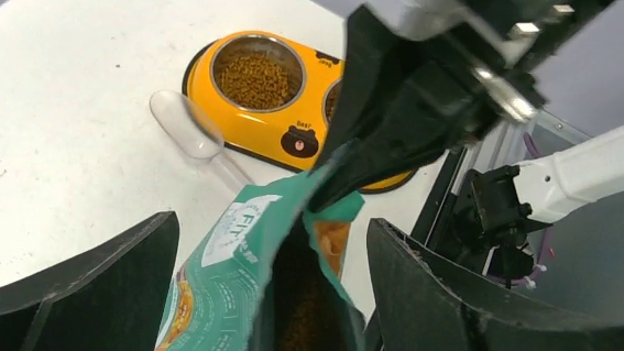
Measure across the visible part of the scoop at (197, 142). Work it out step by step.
Actual size ≈ 6.0 cm
Opposite edges: (184, 154), (217, 126)
Size in the image = √((217 − 184)² + (154 − 126)²) = 43 px
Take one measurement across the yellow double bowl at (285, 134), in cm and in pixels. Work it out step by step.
Actual size ≈ 18.6 cm
Opposite edges: (238, 151), (280, 37)
Size in the image = √((280 − 238)² + (151 − 37)²) = 121 px
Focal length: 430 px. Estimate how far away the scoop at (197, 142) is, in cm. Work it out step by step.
Distance from the camera = focal length × actual size / size in the image = 430 × 6.0 / 43 = 60.0 cm
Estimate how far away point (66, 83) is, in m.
0.612
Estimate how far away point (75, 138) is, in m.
0.580
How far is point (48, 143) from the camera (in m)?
0.571
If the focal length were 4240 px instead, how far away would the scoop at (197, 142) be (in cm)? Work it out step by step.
Distance from the camera = focal length × actual size / size in the image = 4240 × 6.0 / 43 = 591.6 cm
